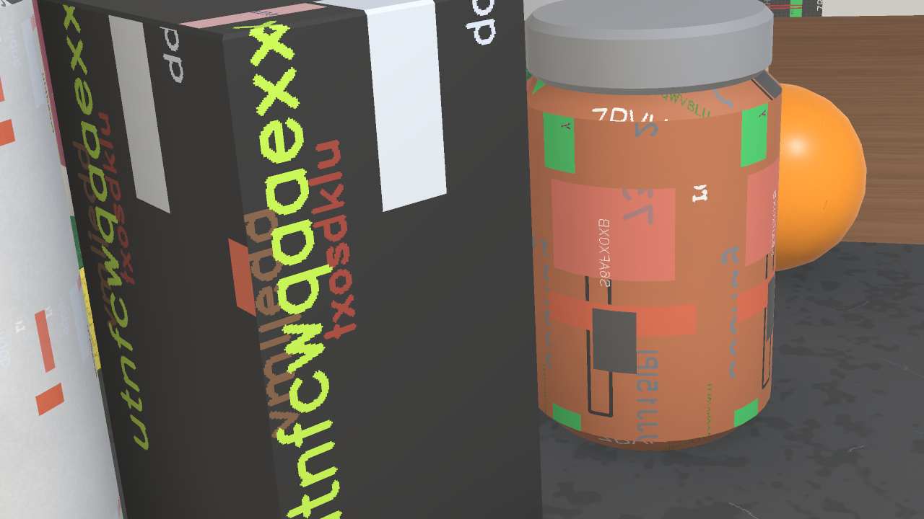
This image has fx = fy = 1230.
The jar at pixel column 653, row 216 is at a depth of 28.4 centimeters.
In the depth comparison of the spot at column 639, row 383 and the spot at column 426, row 456, the closer one is the spot at column 426, row 456.
Between the spot at column 125, row 181 and the spot at column 603, row 292, the distance is 11.6 centimeters.
As the crow flies, the spot at column 27, row 171 to the jar at pixel column 653, row 216 is 13.7 centimeters.
Seen from the camera, the spot at column 593, row 264 lies at a depth of 29.3 centimeters.
Of the spot at column 310, row 339 and the spot at column 603, row 292, the one sitting further away is the spot at column 603, row 292.
